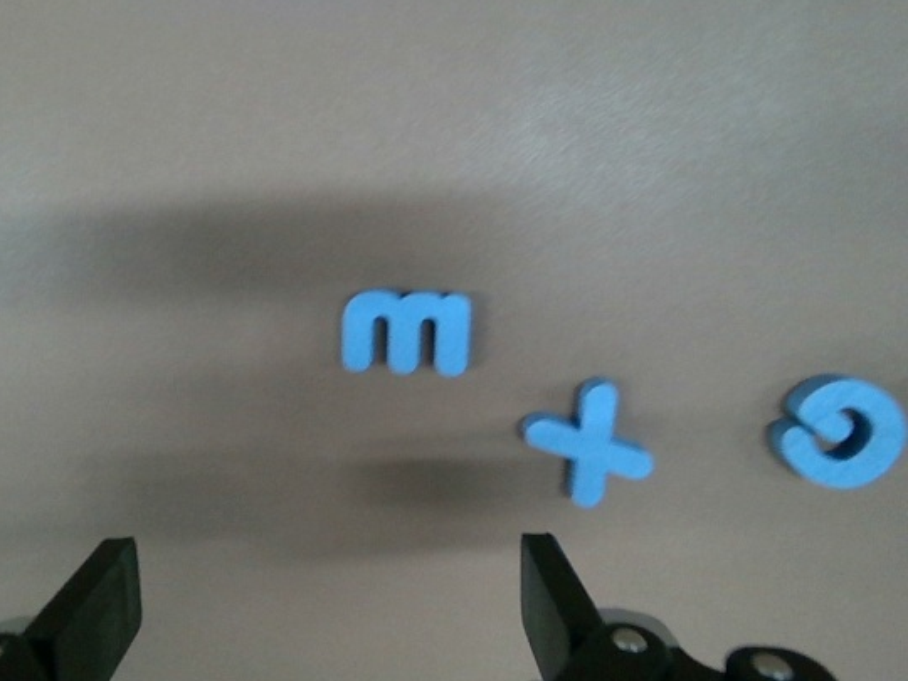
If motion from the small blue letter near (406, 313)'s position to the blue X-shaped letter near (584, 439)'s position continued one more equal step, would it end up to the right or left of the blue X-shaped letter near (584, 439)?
right
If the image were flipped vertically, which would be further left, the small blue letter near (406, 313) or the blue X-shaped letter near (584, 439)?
the small blue letter
